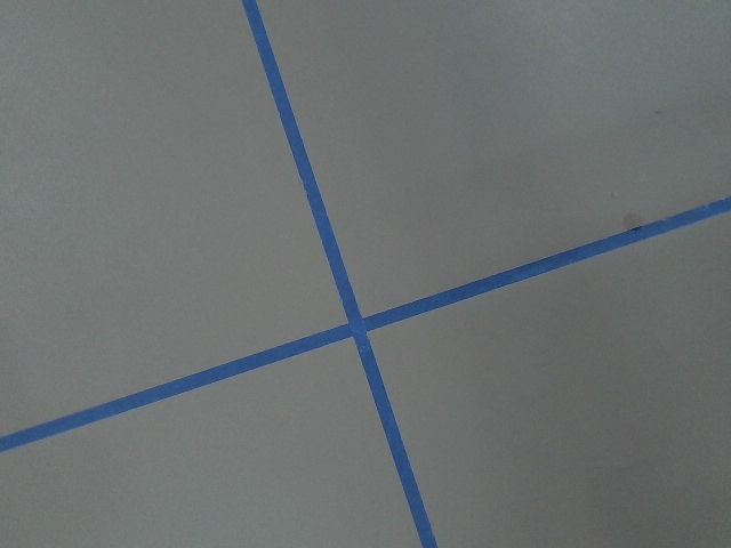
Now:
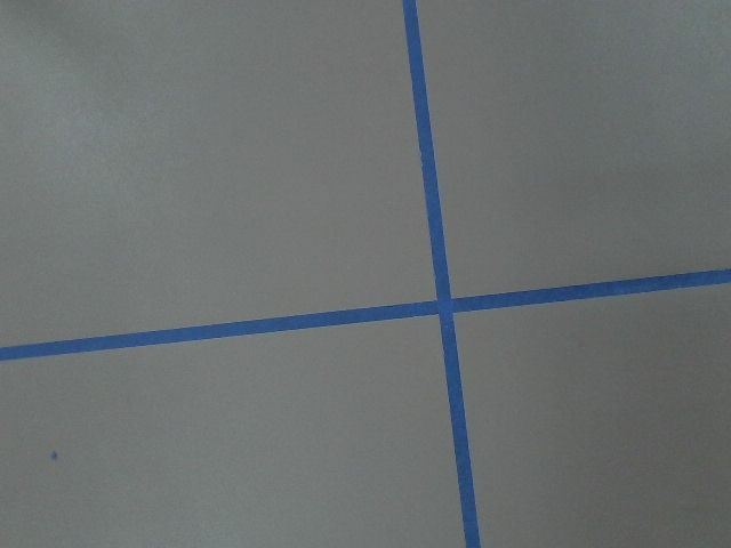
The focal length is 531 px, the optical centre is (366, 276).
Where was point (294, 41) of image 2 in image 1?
[151, 91]
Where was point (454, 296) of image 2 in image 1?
[364, 315]
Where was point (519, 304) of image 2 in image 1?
[427, 310]
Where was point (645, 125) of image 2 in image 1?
[509, 115]
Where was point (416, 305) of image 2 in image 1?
[328, 332]
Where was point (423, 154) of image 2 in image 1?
[305, 182]
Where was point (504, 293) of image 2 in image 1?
[411, 303]
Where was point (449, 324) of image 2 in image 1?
[365, 344]
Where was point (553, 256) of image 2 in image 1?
[450, 257]
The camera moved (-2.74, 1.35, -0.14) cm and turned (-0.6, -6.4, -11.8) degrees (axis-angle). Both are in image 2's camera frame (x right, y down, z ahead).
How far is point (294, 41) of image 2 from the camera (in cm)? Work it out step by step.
In image 1: (151, 91)
Lens distortion: small
With the camera's turn undone = (151, 91) rotated by (0.6, 6.4, 11.8) degrees = (257, 58)
Shift in x = 257 − 294 = -37 px
Pixels from centre = 257 − 366 = -109 px
Depth = (focal length × move right − pixels from centre × move ahead) ÷ shift = (531 × (-2.74) − (-109) × (-0.14)) ÷ (-37) = (-1454.94 − 15.26) ÷ (-37) = -1470.2 ÷ (-37) = 39.7 cm
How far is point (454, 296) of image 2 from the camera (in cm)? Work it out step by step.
In image 1: (364, 315)
Lens distortion: small
With the camera's turn undone = (364, 315) rotated by (0.6, 6.4, 11.8) degrees = (416, 314)
Shift in x = 416 − 454 = -38 px
Pixels from centre = 416 − 366 = 50 px
Depth = (focal length × move right − pixels from centre × move ahead) ÷ shift = (531 × (-2.74) − 50 × (-0.14)) ÷ (-38) = (-1454.94 − (-7)) ÷ (-38) = -1447.94 ÷ (-38) = 38.1 cm
